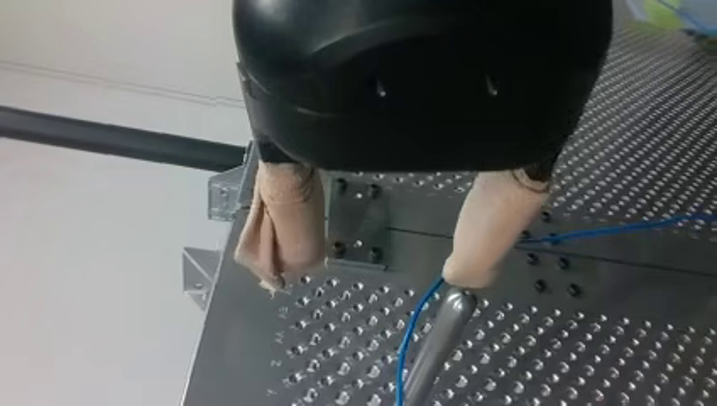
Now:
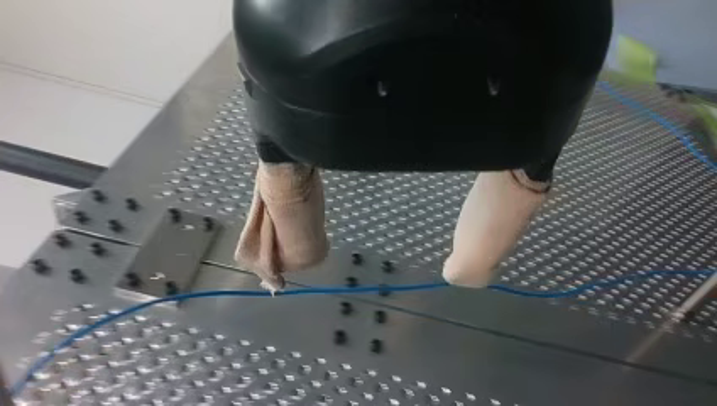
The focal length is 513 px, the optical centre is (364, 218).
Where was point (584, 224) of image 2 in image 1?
[686, 163]
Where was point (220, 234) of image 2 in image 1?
[388, 200]
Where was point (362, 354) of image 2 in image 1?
[566, 299]
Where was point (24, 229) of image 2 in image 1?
[44, 232]
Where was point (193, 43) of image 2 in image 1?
[190, 23]
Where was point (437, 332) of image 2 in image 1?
[617, 273]
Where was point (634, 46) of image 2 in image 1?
out of view
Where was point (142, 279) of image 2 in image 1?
[348, 248]
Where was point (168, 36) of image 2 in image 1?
[162, 18]
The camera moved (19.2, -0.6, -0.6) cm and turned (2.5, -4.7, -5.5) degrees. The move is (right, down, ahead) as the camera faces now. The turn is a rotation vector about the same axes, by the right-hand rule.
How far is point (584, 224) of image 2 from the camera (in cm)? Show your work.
Match in image 1: (686, 163)
Lens distortion: small
Without the rotation = (686, 163) rotated by (-2.5, 4.7, 5.5) degrees = (750, 218)
Shift in x = 750 - 584 = 166 px
Pixels from centre = 750 - 364 = 386 px
Depth = (focal length * move right - pixels from centre * move ahead) / shift = (513 * 19.2 - 386 * (-0.6)) / 166 = (9849.6 - (-231.6)) / 166 = 10081.2 / 166 = 60.7 cm
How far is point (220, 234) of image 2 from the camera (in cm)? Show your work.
Match in image 1: (388, 200)
Lens distortion: small
Without the rotation = (388, 200) rotated by (-2.5, 4.7, 5.5) degrees = (431, 227)
Shift in x = 431 - 220 = 211 px
Pixels from centre = 431 - 364 = 67 px
Depth = (focal length * move right - pixels from centre * move ahead) / shift = (513 * 19.2 - 67 * (-0.6)) / 211 = (9849.6 - (-40.2)) / 211 = 9889.8 / 211 = 46.9 cm
